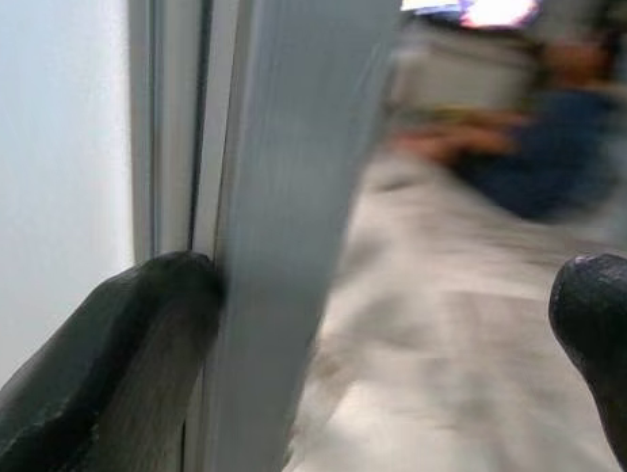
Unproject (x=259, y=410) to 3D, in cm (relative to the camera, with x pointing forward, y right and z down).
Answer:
(12.4, -1.2, 3.9)

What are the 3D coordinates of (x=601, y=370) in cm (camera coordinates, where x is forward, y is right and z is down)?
(8.4, 4.6, 2.2)

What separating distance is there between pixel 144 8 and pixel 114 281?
0.132 ft

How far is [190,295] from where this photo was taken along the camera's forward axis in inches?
3.58

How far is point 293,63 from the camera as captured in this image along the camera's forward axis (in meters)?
0.08

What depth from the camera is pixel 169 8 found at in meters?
0.08

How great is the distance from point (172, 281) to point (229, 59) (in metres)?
0.04

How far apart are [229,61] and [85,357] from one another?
47 millimetres

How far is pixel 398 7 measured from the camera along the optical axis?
0.07m

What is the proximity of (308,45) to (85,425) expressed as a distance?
56 mm

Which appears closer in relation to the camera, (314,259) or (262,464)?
(314,259)

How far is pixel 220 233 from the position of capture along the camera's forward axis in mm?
99

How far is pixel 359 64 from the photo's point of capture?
0.08 metres

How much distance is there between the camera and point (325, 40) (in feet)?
0.26

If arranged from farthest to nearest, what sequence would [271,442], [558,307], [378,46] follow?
[271,442]
[558,307]
[378,46]

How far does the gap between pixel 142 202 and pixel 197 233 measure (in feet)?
0.04

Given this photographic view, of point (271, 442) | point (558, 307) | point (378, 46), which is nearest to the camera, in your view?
point (378, 46)

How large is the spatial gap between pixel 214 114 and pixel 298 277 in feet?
0.10

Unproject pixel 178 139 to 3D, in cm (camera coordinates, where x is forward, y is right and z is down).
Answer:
(9.5, -2.3, -1.6)

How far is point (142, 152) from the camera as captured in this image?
0.320 feet

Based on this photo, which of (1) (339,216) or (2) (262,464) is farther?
(2) (262,464)

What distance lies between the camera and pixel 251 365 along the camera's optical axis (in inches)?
4.50
